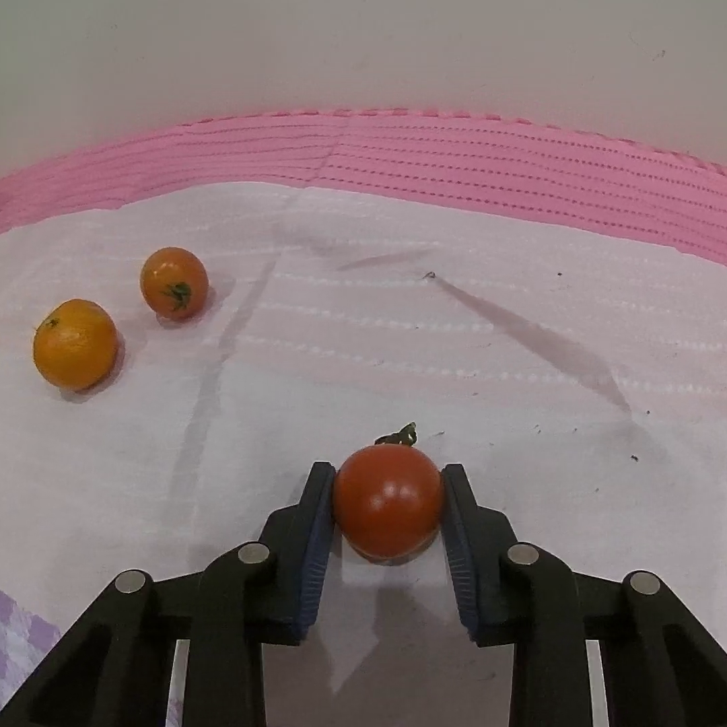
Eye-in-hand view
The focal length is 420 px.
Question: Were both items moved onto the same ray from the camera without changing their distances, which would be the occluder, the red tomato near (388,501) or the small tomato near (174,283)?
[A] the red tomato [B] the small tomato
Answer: A

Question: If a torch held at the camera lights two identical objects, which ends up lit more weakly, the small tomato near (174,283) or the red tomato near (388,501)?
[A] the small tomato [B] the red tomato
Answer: A

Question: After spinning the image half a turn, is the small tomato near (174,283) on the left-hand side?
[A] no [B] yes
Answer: A

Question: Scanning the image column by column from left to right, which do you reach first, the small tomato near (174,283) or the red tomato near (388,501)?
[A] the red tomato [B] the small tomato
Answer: B

